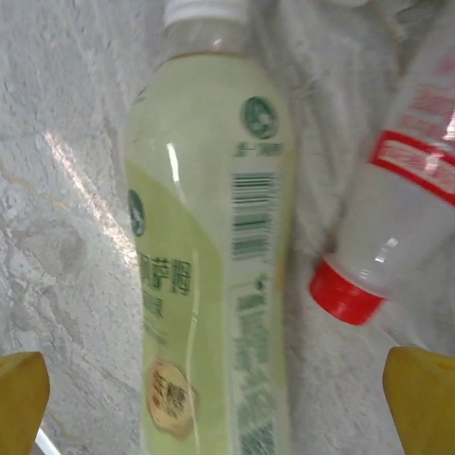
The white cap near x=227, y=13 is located 109 mm from the end effector's fingertips.
